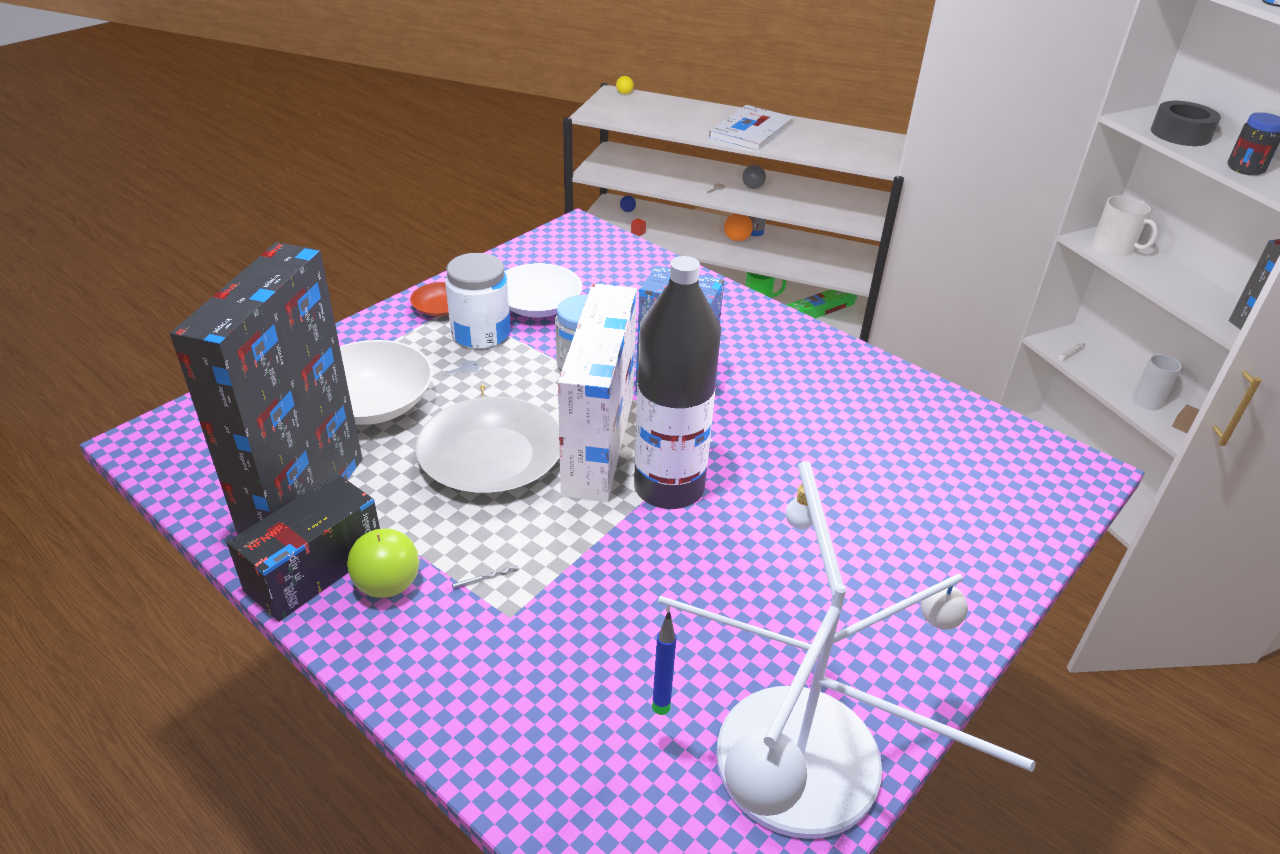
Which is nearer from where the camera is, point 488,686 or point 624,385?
point 488,686

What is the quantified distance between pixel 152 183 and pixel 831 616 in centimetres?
354.3

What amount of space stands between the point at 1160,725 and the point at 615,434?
1.419 metres

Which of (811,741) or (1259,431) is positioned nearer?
(811,741)

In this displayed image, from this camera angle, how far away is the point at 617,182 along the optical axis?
2343 millimetres

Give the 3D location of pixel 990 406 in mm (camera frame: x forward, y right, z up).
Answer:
(1338, 483, 28)

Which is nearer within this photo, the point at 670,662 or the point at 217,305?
the point at 670,662

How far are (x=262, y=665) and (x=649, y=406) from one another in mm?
1271

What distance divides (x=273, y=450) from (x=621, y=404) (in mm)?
406

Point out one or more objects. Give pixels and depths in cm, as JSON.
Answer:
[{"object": "key", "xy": [465, 368], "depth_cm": 135.9}, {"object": "ball", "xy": [765, 773], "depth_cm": 64.4}]

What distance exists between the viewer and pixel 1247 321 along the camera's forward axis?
145.8 cm

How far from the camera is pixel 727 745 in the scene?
906mm

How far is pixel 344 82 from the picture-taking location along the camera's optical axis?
4.343 meters

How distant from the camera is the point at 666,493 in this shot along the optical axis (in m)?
1.147

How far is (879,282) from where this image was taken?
223.2 cm

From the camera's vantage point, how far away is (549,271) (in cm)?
152.4

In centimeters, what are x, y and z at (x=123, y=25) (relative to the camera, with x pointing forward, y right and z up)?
(482.2, -256.7, 199.5)

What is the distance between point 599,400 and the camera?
1070 millimetres
